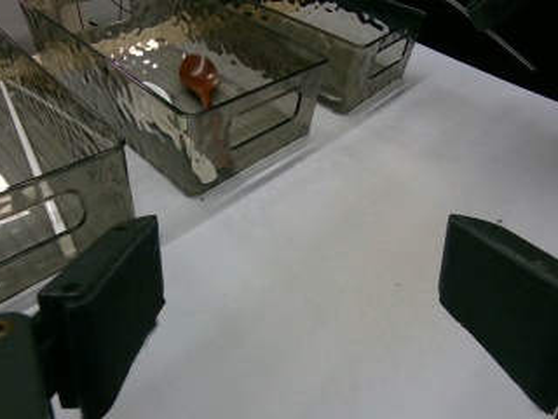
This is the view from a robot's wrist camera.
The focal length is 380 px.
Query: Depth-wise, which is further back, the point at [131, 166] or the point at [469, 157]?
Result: The point at [469, 157]
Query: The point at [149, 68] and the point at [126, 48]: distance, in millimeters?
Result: 54 mm
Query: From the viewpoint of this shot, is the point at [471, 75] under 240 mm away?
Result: No
